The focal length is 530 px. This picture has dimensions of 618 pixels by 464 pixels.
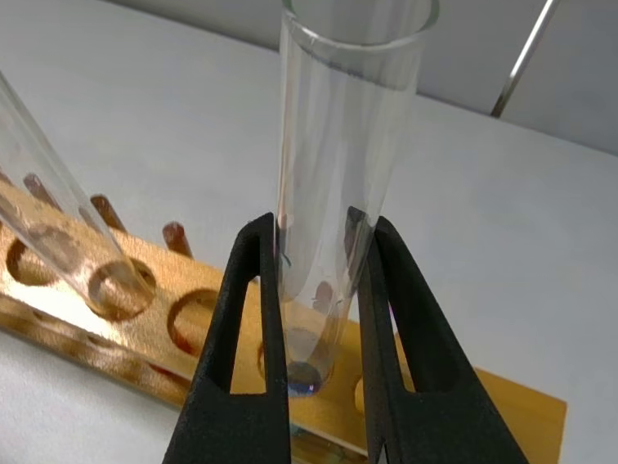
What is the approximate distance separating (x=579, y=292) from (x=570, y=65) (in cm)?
11.2

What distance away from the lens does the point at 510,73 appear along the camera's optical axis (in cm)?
29.2

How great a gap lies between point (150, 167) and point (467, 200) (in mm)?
174

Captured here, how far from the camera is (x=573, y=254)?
0.915 ft

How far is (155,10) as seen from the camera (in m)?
0.349

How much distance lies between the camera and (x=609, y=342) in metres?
0.257

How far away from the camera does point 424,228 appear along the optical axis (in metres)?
0.282

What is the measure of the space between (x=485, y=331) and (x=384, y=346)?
0.169m

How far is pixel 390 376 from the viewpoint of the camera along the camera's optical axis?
0.097 m

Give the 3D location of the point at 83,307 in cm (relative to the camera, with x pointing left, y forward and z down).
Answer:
(7.1, 16.2, 2.4)

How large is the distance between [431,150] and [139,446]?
21.5cm

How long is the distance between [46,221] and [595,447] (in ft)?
0.775

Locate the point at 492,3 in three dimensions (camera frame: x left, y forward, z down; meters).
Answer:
(-0.087, 0.262, -0.108)

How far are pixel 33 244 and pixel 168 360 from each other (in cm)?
5.5

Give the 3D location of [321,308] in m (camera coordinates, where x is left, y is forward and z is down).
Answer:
(-0.003, 0.132, 0.019)

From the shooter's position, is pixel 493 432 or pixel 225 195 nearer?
pixel 493 432

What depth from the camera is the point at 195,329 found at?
166 mm

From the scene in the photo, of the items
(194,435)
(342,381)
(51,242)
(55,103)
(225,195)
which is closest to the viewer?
(194,435)

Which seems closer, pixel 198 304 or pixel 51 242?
pixel 51 242

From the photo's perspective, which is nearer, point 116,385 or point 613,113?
point 116,385

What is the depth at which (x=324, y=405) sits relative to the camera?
0.152 m

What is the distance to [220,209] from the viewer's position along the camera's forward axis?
0.282 m

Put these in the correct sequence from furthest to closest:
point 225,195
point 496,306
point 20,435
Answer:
point 225,195
point 496,306
point 20,435
